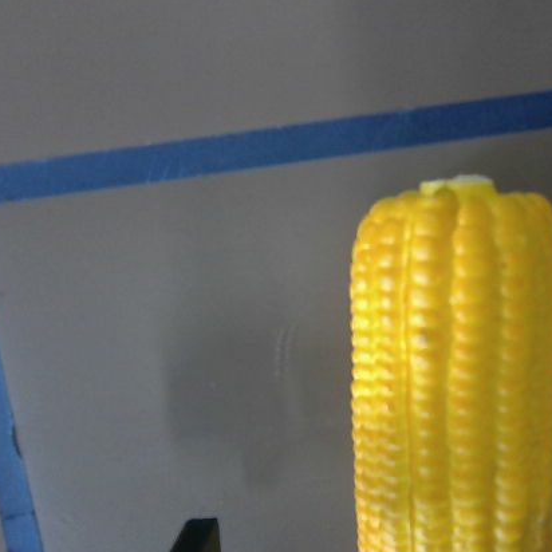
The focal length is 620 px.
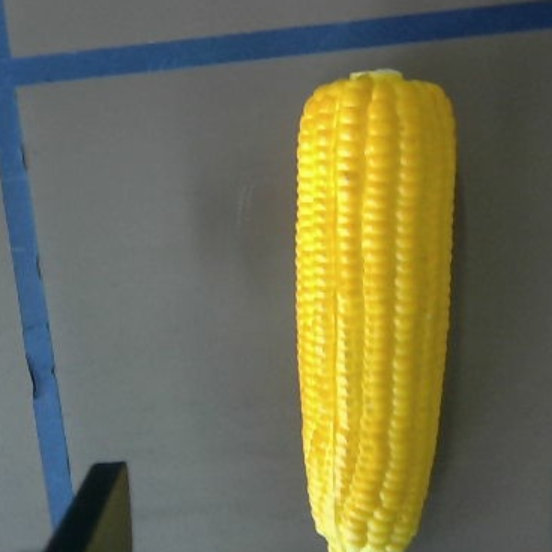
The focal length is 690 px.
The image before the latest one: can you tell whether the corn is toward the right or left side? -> right
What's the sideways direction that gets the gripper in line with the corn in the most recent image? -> right
